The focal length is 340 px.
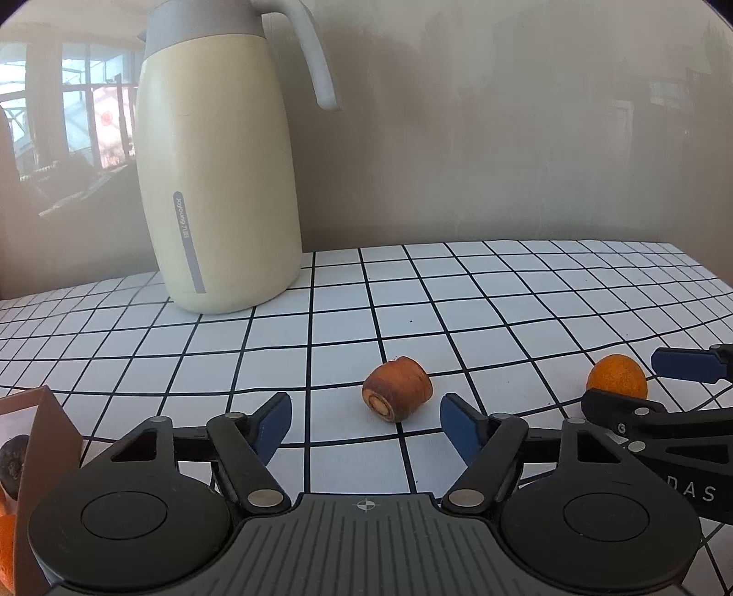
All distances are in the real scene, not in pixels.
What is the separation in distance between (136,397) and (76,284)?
0.345m

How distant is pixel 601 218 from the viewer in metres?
0.395

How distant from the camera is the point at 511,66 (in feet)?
0.938

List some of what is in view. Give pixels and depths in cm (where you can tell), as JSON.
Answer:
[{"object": "tall cream thermos jug", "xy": [220, 184], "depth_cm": 20.9}, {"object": "grid-patterned table", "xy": [458, 294], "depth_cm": 27.7}, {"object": "orange", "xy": [617, 376], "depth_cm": 14.5}, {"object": "brown box", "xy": [41, 440]}, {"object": "reddish-brown stubby fruit", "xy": [397, 389], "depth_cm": 15.9}]

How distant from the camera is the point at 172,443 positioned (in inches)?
2.96

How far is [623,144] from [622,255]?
0.167 m

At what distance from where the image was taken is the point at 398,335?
0.235 meters

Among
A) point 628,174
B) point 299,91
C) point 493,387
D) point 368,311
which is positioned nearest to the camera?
point 493,387

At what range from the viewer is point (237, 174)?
21.3cm

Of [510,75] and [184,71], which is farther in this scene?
[510,75]

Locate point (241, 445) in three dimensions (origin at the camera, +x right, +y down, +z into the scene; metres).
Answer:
(-0.033, 0.033, 0.081)

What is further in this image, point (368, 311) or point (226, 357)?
point (368, 311)

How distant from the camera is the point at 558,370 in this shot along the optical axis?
0.642ft

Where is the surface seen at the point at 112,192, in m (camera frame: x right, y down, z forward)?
(-0.312, -0.153, 0.315)

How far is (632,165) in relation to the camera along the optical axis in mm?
351

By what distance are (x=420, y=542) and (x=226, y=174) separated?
0.773 feet

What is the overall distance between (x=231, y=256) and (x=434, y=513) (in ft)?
0.745

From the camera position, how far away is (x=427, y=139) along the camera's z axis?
332 millimetres
